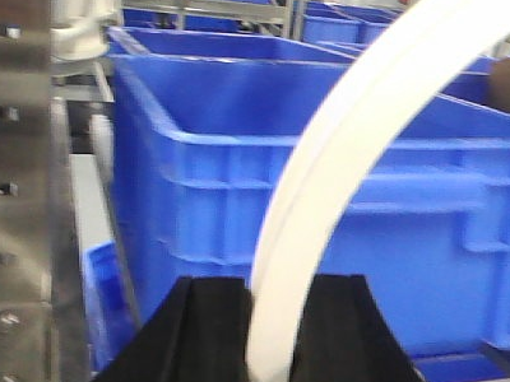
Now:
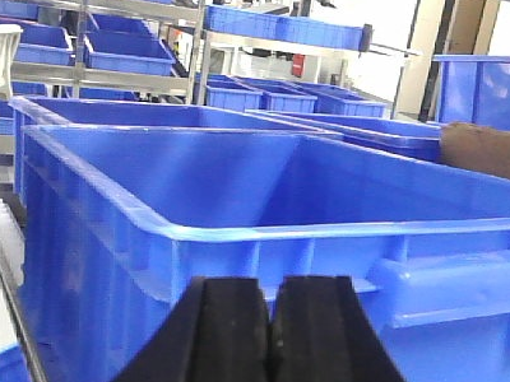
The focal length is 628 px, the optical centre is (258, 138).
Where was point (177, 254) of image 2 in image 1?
[184, 152]
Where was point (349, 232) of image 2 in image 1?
hidden
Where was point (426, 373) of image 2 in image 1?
[380, 254]
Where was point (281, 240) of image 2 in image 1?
[253, 146]
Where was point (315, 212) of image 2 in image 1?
hidden
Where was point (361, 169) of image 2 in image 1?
hidden
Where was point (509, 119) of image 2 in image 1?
out of view
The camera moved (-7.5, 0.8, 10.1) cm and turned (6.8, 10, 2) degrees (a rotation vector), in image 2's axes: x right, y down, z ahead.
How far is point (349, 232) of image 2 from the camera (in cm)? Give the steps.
Same point in image 1: hidden, so can't triangulate
Estimated depth ~ 27.5 cm
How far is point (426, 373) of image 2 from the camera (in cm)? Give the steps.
Same point in image 1: (380, 254)
Lens distortion: small
With the camera's turn undone = (380, 254) rotated by (-6.8, -10, -2) degrees = (276, 328)
Shift in x = 276 - 426 = -150 px
Pixels from centre = 276 - 258 = 18 px
Depth = (focal length * move right - pixels from centre * move ahead) / shift = (628 * (-7.5) - 18 * 10.1) / (-150) = (-4710 - 181.8) / (-150) = -4891.8 / (-150) = 32.6 cm
